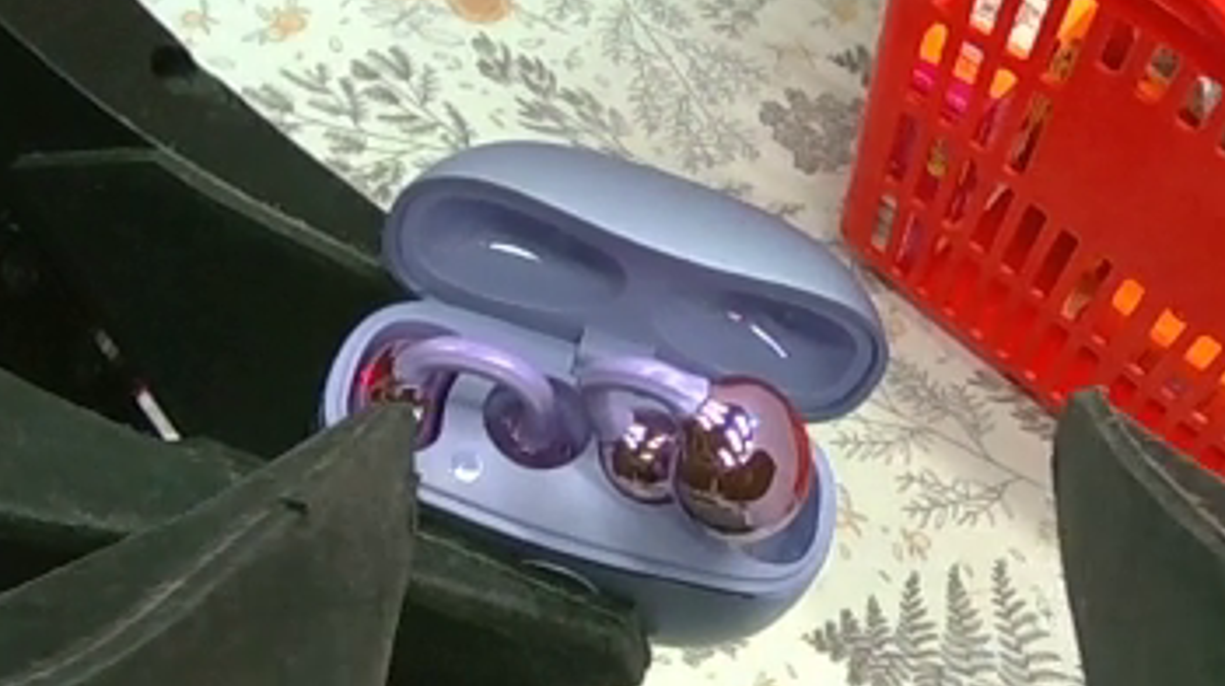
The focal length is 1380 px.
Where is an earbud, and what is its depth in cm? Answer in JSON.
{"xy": [740, 456], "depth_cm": 15.0}
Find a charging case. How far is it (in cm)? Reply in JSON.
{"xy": [554, 253], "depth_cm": 16.2}
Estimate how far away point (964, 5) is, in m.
0.468
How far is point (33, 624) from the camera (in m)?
0.086
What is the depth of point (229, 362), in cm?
18.7
